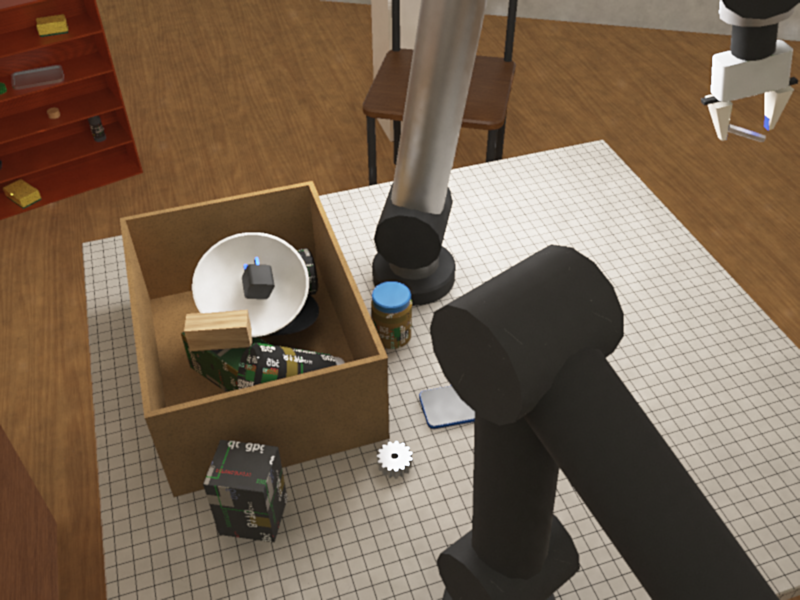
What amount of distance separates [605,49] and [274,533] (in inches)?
128.16

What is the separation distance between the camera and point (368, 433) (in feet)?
3.616

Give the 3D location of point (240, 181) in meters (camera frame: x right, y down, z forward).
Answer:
(-0.591, -0.439, 2.970)

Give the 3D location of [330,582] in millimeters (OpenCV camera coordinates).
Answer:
(-84, 343, 974)

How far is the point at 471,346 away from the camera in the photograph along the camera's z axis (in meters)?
0.589

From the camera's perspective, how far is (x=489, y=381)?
591mm

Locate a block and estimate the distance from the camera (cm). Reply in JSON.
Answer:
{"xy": [218, 330], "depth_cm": 107.3}

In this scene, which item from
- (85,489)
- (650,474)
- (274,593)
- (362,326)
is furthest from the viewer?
(85,489)

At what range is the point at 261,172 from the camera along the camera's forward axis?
118.51 inches

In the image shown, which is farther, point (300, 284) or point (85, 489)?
point (85, 489)

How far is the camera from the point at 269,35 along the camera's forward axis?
12.547 feet

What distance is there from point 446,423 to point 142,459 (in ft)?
1.391

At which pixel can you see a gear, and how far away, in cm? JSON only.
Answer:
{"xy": [394, 460], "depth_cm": 107.7}

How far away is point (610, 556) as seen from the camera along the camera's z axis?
996 mm

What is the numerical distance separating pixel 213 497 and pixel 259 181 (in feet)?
7.029

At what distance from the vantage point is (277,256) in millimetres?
1204

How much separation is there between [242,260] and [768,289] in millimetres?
1930

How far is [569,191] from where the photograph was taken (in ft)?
5.063

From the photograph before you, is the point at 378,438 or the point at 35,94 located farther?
the point at 35,94
